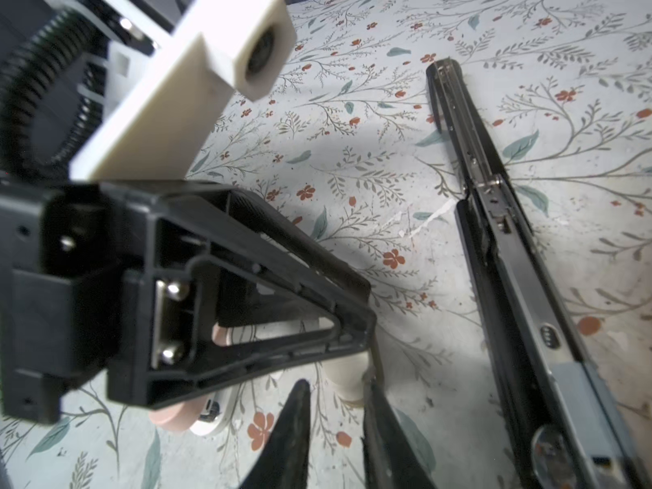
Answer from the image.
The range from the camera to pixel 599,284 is 13.4 centimetres.
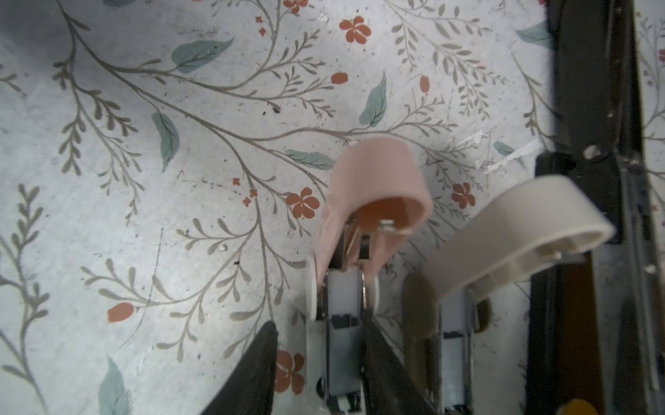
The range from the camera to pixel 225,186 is 11.3 centimetres.
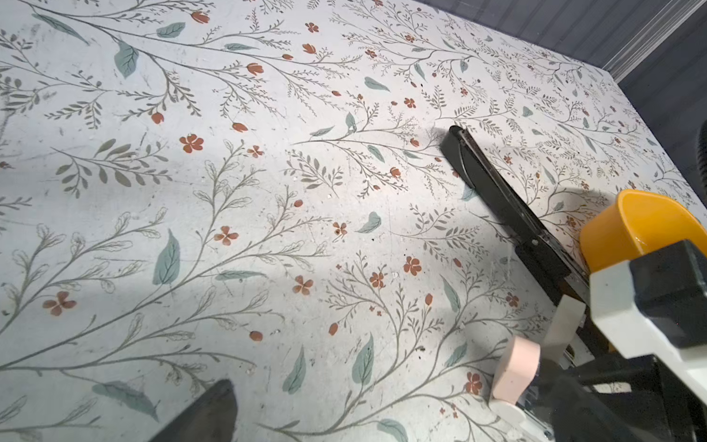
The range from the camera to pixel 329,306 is 23.5 centimetres.
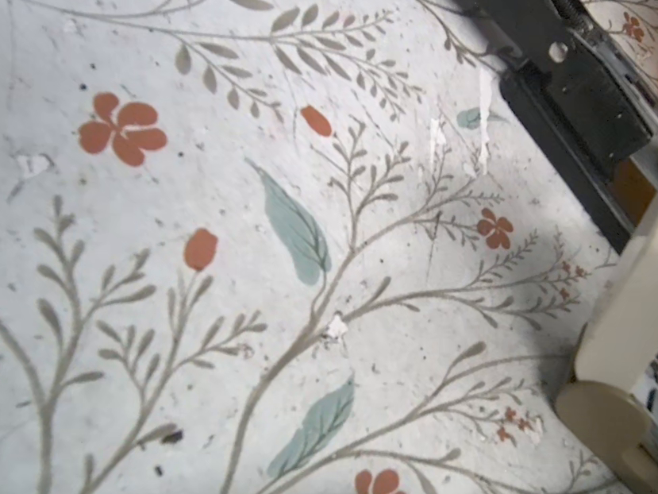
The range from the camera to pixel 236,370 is 11.8 centimetres.
